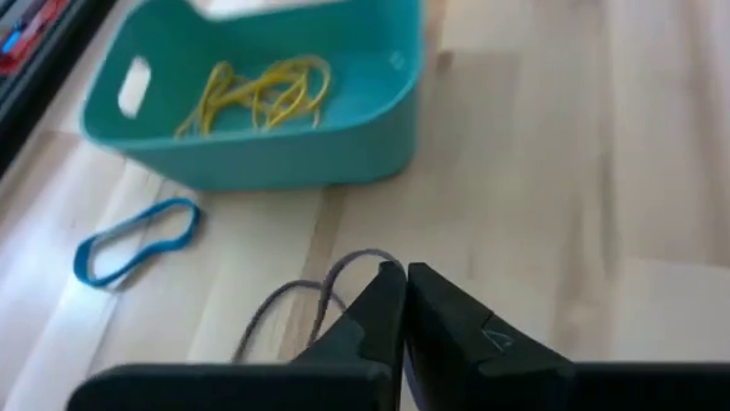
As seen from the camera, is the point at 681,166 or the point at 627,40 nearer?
the point at 681,166

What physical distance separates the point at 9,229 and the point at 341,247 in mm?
211

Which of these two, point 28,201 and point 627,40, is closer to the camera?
point 627,40

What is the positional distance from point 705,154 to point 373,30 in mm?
161

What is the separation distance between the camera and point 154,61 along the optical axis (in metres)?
0.218

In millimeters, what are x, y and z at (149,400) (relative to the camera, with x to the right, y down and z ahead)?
(-19, 18, 36)

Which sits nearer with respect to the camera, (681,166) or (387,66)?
(681,166)

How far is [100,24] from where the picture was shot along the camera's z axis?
32.1 centimetres

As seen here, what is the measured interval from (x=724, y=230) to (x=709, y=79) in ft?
0.255

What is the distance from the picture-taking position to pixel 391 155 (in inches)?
6.96

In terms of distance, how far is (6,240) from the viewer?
241 millimetres

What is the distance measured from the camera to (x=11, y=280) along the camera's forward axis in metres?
0.227

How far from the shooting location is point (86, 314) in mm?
206

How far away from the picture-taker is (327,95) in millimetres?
229

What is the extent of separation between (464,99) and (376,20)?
0.198ft

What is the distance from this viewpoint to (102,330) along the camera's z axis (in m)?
0.200

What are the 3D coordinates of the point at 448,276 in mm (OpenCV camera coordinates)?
(36, 31, 173)
